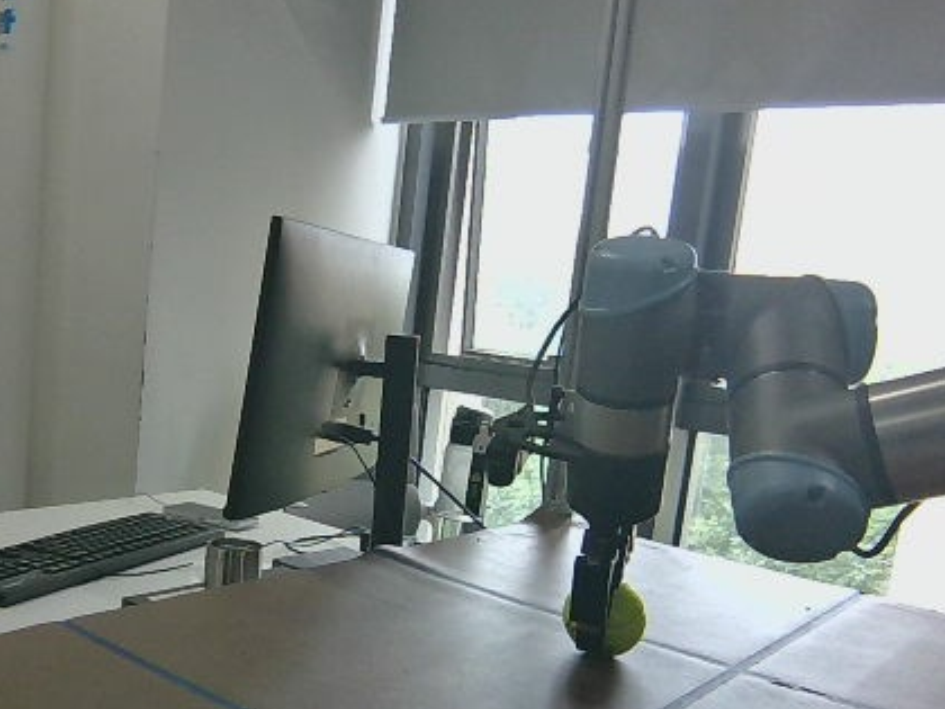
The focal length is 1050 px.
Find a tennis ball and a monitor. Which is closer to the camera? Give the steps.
Tennis ball: at (628, 613), depth: about 85.7 cm
Monitor: at (334, 293), depth: about 120.8 cm
Depths: 85.7 < 120.8
Closer: tennis ball
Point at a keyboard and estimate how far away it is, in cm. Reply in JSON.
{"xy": [10, 575], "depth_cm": 122.3}
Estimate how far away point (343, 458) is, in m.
1.341
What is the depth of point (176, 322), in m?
2.527
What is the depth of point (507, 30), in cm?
269.0
